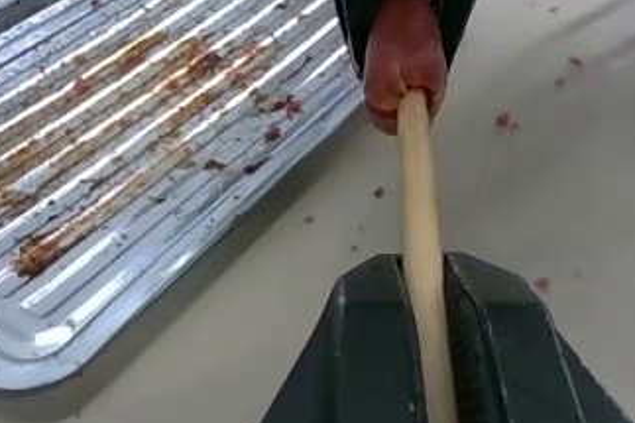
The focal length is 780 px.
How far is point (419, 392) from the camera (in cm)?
6.9
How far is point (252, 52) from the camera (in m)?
0.29
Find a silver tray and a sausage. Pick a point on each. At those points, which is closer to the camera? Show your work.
Silver tray: at (4, 180), depth ≈ 22.9 cm
Sausage: at (402, 48), depth ≈ 13.4 cm
Depths: 13.4 < 22.9
Closer: sausage
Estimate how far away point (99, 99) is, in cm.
26.0
